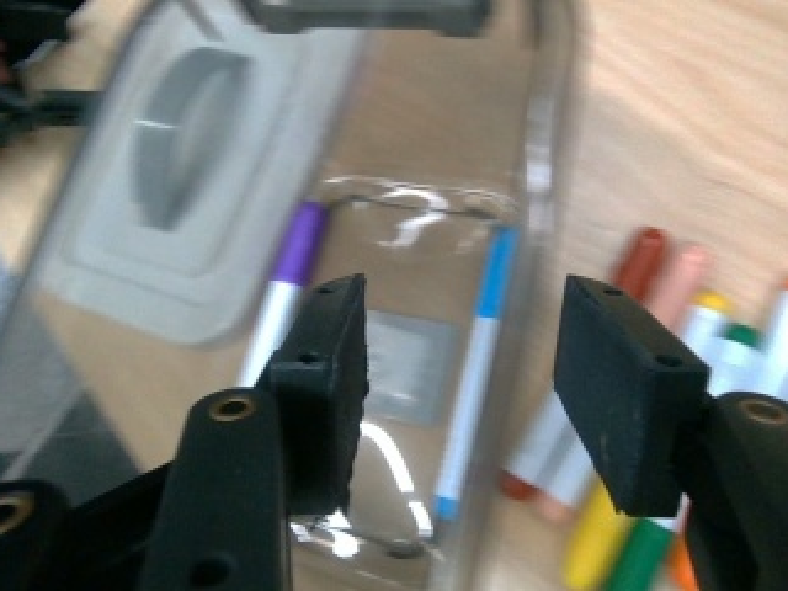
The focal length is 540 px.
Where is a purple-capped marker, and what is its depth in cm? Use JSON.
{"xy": [294, 269], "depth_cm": 27.9}
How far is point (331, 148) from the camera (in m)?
0.312
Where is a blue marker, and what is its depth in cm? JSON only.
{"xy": [503, 247], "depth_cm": 25.6}
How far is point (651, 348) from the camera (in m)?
0.075
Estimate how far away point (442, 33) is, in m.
0.191
